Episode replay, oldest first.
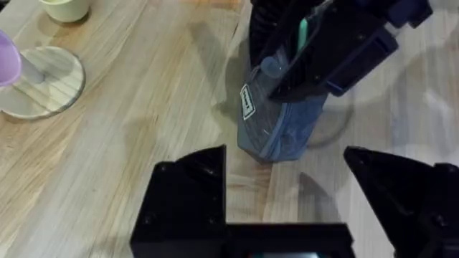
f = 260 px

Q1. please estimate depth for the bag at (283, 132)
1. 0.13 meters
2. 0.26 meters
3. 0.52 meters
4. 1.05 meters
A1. 2.

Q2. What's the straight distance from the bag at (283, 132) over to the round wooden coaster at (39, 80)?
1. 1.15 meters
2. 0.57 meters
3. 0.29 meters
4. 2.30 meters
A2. 3.

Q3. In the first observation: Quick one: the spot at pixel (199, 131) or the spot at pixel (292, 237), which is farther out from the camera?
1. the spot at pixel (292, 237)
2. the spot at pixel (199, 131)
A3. 2.

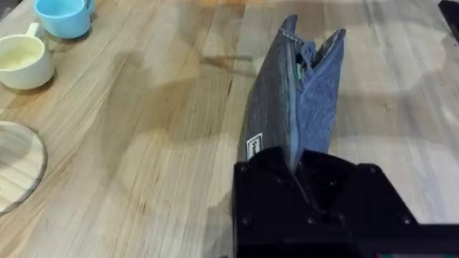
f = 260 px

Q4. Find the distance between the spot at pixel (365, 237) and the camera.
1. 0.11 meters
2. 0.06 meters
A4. 1.

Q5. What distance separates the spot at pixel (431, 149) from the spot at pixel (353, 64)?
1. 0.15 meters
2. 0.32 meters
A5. 1.

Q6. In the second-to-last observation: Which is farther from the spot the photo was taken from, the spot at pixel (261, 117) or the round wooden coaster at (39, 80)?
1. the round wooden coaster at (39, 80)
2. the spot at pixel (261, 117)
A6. 1.

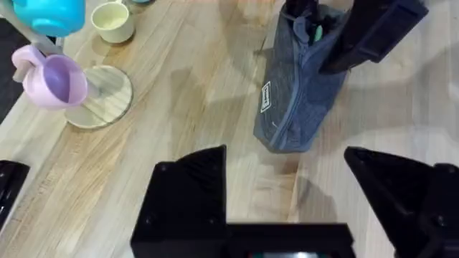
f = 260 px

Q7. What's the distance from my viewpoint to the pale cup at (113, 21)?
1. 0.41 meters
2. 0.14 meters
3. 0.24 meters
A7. 1.

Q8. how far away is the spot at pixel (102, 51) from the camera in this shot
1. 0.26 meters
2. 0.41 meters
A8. 2.

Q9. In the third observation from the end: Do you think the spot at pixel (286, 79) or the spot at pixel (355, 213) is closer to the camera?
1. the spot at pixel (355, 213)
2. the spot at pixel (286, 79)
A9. 2.

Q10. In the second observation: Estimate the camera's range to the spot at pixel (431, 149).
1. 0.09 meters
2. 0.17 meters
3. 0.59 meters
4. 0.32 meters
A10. 4.

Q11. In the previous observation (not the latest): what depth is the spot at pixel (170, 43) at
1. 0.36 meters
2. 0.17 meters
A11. 1.

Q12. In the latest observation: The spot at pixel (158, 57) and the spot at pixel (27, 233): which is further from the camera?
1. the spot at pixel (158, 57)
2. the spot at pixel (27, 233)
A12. 1.

